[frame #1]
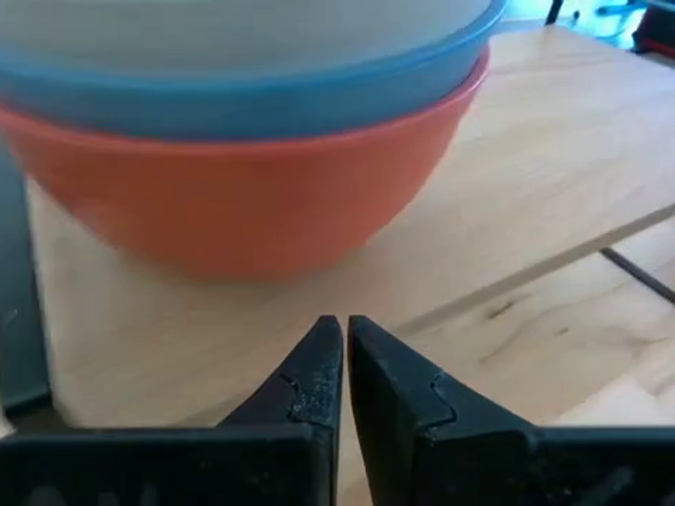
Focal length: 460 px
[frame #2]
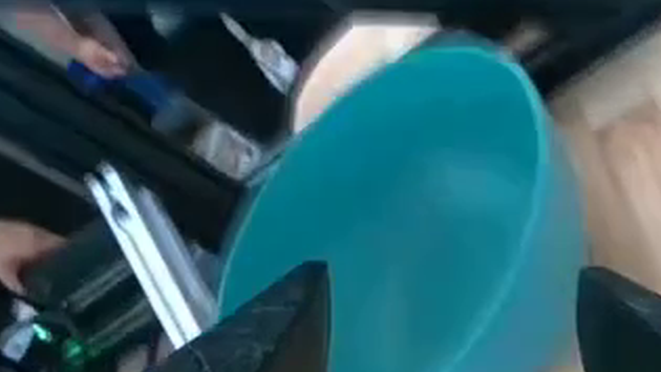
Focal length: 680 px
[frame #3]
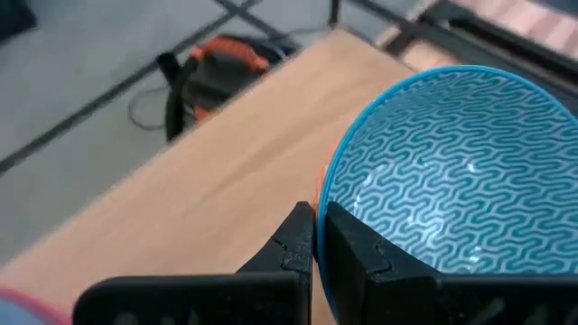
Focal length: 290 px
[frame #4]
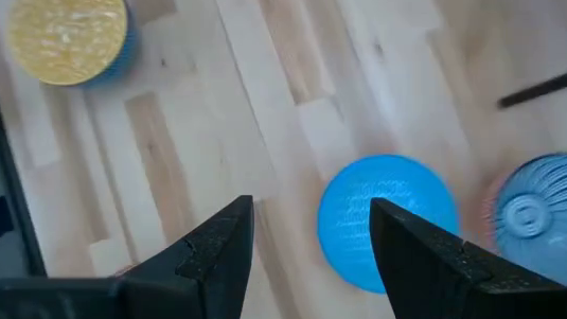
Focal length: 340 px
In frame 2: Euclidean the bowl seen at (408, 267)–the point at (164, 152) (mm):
130
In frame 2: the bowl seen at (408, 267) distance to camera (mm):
283
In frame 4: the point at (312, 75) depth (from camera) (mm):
363
